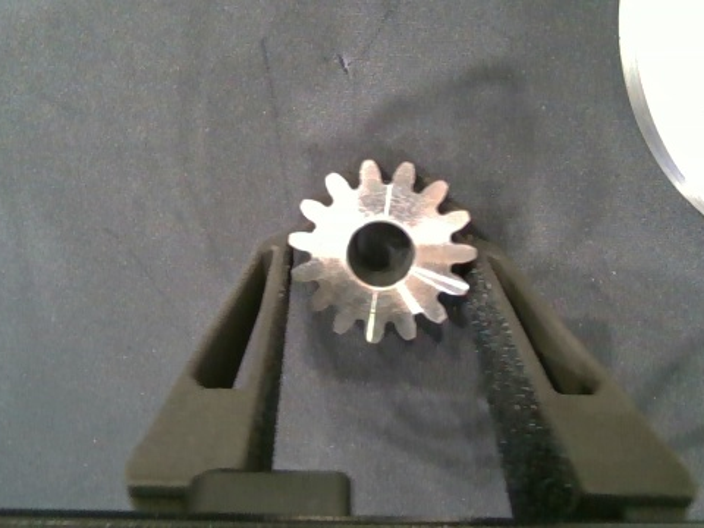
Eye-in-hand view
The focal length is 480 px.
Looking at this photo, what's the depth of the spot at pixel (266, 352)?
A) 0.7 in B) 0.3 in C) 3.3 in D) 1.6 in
C
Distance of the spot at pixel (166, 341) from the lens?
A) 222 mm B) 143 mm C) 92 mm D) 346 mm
B
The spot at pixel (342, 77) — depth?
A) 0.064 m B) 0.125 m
B
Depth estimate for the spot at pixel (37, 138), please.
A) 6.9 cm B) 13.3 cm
B
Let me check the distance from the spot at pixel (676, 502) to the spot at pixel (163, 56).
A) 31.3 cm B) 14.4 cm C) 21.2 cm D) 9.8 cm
B
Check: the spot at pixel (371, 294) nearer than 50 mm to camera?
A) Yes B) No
B
